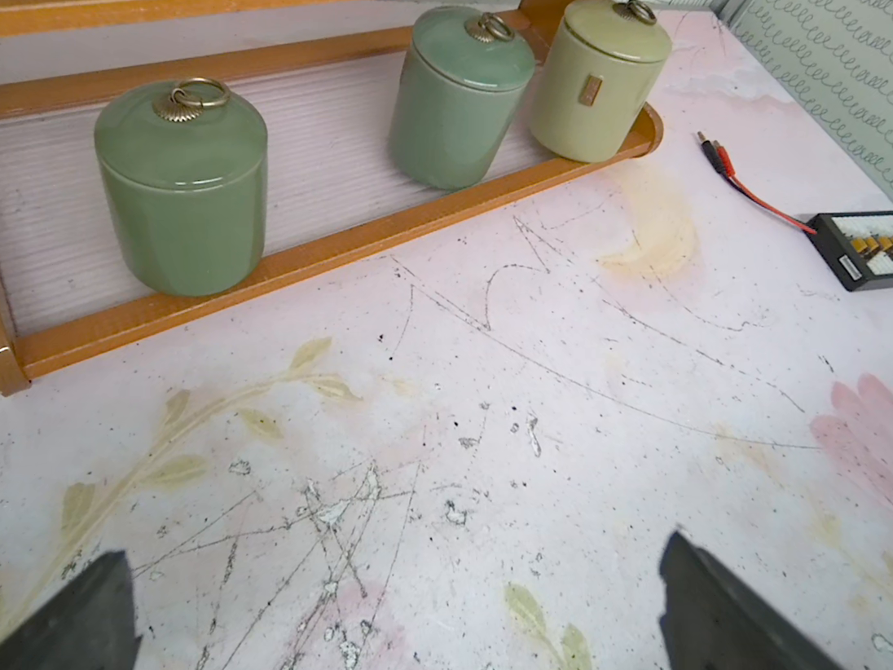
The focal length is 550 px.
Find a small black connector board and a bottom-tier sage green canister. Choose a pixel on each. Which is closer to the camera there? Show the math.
Small black connector board: at (882, 250), depth: about 48.0 cm
Bottom-tier sage green canister: at (611, 46), depth: about 36.9 cm
Depths: 36.9 < 48.0
Closer to the camera: bottom-tier sage green canister
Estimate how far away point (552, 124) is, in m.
0.417
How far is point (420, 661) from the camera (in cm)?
24.5
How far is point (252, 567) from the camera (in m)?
0.249
